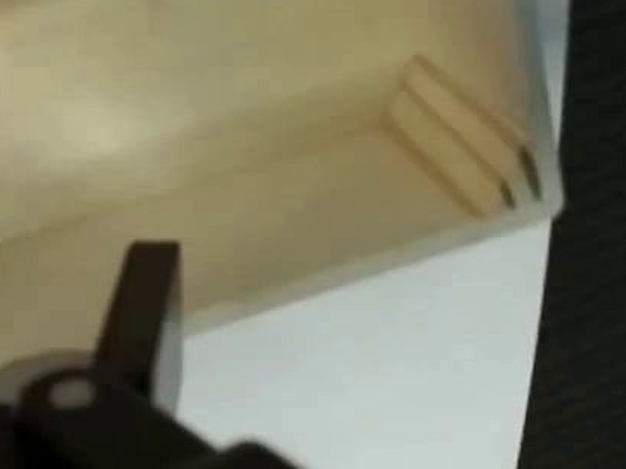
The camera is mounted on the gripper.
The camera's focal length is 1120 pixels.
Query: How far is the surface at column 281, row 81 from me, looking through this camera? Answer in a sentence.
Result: The depth of the surface at column 281, row 81 is 25.1 cm.
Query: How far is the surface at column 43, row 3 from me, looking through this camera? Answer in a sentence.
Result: The depth of the surface at column 43, row 3 is 23.1 cm.
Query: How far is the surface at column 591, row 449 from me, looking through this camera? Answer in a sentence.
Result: The depth of the surface at column 591, row 449 is 130.7 cm.
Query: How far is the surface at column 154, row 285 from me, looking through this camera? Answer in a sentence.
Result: The depth of the surface at column 154, row 285 is 14.2 cm.
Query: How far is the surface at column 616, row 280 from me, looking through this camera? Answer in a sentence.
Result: The depth of the surface at column 616, row 280 is 123.2 cm.
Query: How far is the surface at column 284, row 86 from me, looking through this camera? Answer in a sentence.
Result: The depth of the surface at column 284, row 86 is 25.2 cm.
